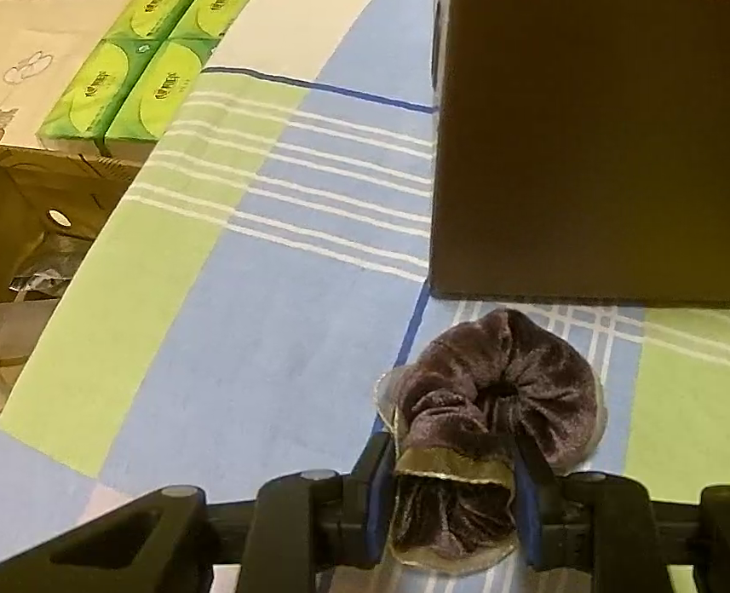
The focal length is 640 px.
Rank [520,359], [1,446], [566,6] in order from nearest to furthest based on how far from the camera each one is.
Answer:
[566,6] → [520,359] → [1,446]

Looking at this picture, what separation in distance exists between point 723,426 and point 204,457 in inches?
6.29

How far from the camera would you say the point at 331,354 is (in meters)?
0.194

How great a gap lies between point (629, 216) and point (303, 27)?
18.7 cm

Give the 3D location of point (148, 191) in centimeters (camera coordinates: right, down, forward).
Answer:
(-8.4, -4.0, 23.2)

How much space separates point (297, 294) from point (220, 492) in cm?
6.8

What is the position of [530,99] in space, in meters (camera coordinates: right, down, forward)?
(0.034, -0.041, 0.125)

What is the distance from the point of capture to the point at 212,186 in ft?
0.757

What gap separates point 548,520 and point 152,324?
0.489 ft

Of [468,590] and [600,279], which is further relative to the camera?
[600,279]

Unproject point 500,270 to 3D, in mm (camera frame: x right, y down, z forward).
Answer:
(40, -8, 184)

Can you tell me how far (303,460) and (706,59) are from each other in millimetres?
146

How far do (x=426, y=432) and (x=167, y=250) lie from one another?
12.5cm

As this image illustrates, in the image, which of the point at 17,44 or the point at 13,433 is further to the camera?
the point at 17,44

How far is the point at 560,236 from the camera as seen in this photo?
0.549 ft

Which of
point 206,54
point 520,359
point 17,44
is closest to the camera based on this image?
point 520,359

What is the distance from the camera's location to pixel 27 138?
645 mm

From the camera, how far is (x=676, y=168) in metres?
0.137

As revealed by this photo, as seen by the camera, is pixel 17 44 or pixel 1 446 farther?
pixel 17 44

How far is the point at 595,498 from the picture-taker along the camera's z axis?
94mm

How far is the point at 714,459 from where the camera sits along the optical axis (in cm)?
16.9

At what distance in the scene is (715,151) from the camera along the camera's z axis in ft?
0.426

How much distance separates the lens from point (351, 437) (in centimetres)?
18.1
